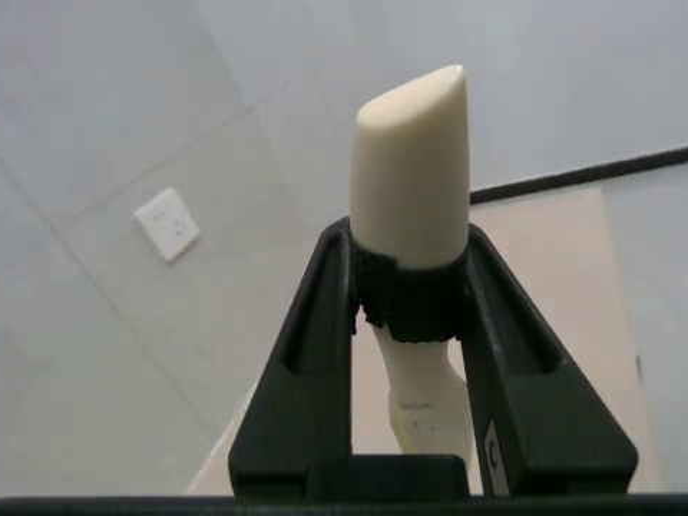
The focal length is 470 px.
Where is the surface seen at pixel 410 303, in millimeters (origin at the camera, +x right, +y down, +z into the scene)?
(14, 9, 97)

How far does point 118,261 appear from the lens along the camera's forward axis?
2.144 feet

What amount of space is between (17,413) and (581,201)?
0.93 m

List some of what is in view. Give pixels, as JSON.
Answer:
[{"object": "knife handle", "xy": [410, 158]}]

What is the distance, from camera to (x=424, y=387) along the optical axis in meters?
0.12

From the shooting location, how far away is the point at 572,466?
0.196 ft

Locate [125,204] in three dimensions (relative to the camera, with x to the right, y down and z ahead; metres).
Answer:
(-0.310, -0.076, 0.681)

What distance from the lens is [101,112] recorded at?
67.8cm

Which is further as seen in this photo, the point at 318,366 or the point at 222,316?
the point at 222,316

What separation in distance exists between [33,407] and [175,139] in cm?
45.1

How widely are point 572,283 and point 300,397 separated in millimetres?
731

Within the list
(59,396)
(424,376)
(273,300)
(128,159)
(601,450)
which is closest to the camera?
(601,450)

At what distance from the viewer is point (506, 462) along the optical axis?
68 mm

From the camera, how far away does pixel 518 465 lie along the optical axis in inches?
2.48

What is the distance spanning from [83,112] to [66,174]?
3.95 inches

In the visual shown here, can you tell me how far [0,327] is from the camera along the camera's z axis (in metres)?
0.52

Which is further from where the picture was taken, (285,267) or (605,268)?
(285,267)

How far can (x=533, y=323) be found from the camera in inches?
3.21
